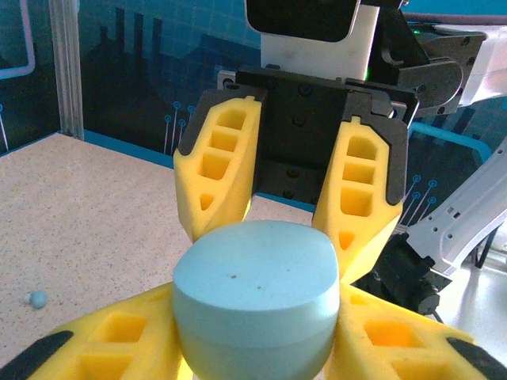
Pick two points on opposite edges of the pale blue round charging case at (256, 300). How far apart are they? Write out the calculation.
True size ≈ 3.5 cm
Opposite edges: (173, 300), (338, 300)
Apparent size = 338 - 173 = 165 px
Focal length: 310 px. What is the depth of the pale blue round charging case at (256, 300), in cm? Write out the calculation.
Distance from the camera = focal length · true size / apparent size = 310 · 3.5 / 165 = 6.6 cm
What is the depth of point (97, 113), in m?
0.778
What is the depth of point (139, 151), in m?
0.789
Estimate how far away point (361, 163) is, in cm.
10.9
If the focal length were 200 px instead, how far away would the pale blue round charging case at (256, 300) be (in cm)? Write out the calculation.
Distance from the camera = focal length · true size / apparent size = 200 · 3.5 / 165 = 4.2 cm
